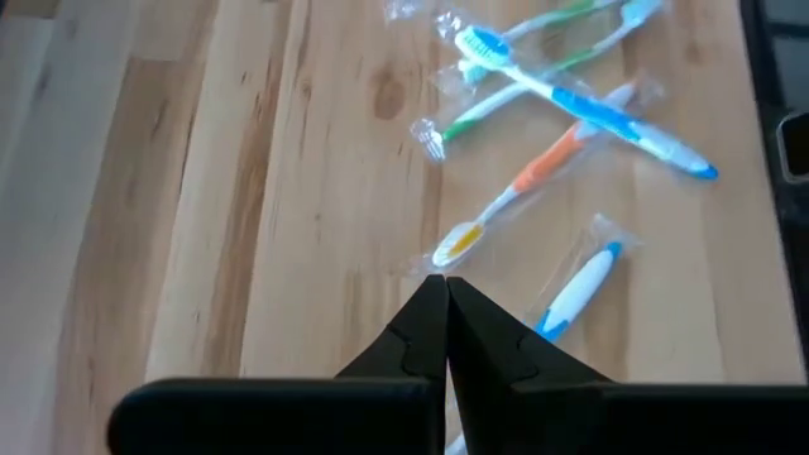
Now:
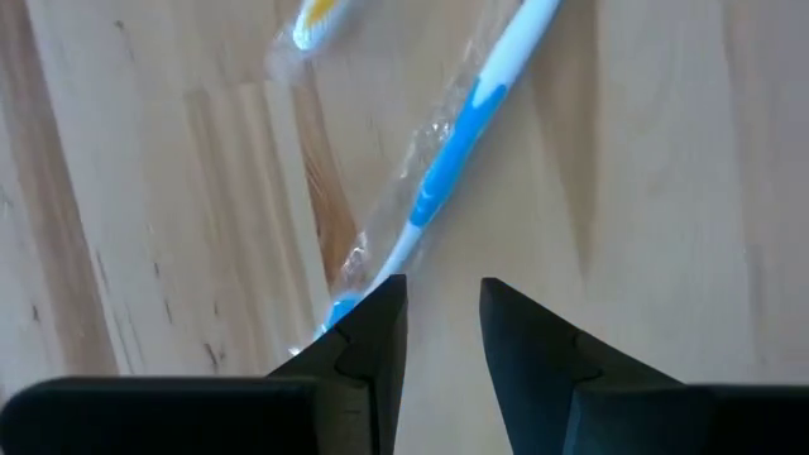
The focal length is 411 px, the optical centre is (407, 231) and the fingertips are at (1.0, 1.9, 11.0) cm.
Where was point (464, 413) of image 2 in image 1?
out of view
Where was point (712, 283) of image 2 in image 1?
out of view
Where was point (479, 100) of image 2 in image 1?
[549, 327]
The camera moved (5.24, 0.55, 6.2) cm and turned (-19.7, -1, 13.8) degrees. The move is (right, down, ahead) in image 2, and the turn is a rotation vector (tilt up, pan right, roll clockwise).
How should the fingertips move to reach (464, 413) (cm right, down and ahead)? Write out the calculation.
In image 1: out of view, so can't triangulate
Estimated depth ≈ 17.0 cm
Right of the camera = (x − centre x) × depth / focal length = (464 − 407) × 17.0 / 411 = 2.4 cm
Down from the camera = (y − centre y) × depth / focal length = (413 − 231) × 17.0 / 411 = 7.5 cm
Offset = (right, down, depth) − fingertips = (2.4, 7.5, 17.0) − (1.0, 1.9, 11.0) = (1.4, 5.6, 6.0) cm
Between the fingers? no
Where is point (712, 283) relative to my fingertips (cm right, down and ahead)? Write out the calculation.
In image 1: out of view, so can't triangulate
Estimated depth ≈ 17.2 cm
Right of the camera ≈ 13.0 cm
Down from the camera ≈ 2.2 cm
Offset = (right, down, depth) − fingertips = (13.0, 2.2, 17.2) − (1.0, 1.9, 11.0) = (12.0, 0.3, 6.2) cm
Between the fingers? no
